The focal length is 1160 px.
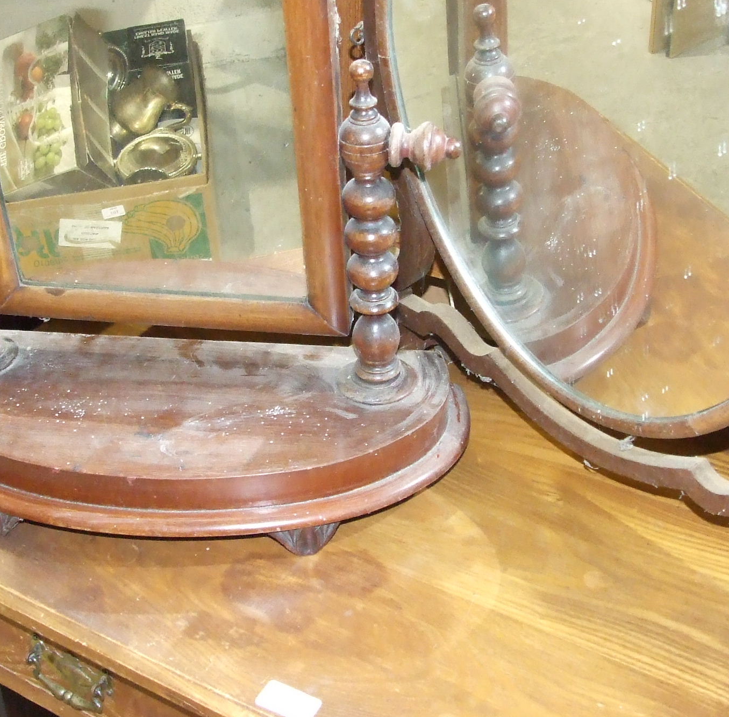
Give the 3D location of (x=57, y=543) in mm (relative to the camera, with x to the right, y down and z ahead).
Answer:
(-236, 142, 897)

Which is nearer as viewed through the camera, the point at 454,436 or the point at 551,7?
the point at 551,7

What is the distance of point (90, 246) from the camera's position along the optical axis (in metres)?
0.91

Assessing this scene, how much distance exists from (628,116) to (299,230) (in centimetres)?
24

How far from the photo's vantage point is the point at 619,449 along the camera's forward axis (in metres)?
0.82

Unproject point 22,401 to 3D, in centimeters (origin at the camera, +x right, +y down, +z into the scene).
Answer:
(-27, 3, 90)

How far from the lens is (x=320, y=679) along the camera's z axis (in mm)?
776

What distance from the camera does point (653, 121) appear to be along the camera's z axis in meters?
0.73

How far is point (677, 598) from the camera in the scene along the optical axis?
2.71ft

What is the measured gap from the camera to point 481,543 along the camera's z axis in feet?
2.85

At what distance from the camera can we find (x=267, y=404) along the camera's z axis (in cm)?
87

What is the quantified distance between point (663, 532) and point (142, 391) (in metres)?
0.41

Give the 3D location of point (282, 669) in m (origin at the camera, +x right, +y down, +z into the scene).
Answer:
(-0.05, 0.21, 0.78)

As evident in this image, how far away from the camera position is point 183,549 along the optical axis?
88 cm

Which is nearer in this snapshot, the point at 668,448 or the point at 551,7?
the point at 551,7

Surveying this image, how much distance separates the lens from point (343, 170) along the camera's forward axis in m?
0.81

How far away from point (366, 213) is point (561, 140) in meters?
0.15

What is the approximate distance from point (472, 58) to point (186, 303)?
11.2 inches

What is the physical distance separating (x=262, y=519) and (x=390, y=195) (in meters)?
0.24

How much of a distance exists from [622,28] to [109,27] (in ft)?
1.19
